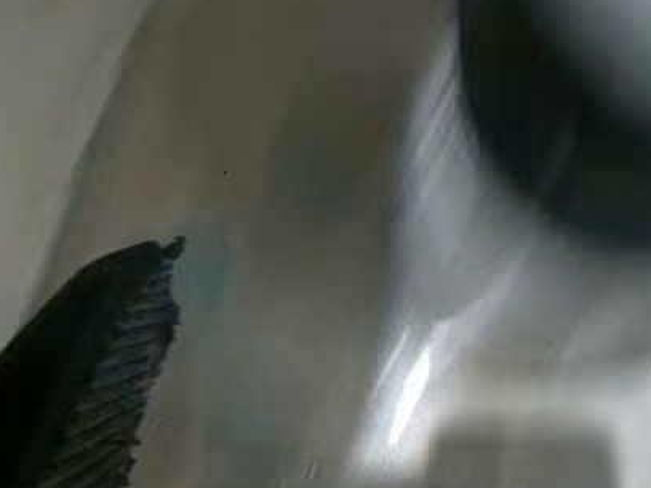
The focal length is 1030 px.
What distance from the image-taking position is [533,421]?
0.257m

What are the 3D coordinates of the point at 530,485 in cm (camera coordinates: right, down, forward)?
(5.2, 6.1, 25.2)

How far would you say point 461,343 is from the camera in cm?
26.3

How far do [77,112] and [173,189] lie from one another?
0.109 ft

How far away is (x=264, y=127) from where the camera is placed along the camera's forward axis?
0.283 m

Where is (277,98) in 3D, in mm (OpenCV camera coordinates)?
(-12, -39, 285)

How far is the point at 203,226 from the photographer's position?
0.276 metres

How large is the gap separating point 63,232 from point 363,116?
0.085 metres

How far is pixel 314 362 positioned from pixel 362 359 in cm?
1.2

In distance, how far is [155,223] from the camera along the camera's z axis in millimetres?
277

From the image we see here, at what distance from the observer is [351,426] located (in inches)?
10.23

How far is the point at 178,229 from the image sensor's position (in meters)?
0.276

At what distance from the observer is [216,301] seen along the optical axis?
0.888ft

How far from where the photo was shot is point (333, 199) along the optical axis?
0.905 feet

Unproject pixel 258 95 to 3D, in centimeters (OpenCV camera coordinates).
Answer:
(-1.7, -4.0, 28.6)
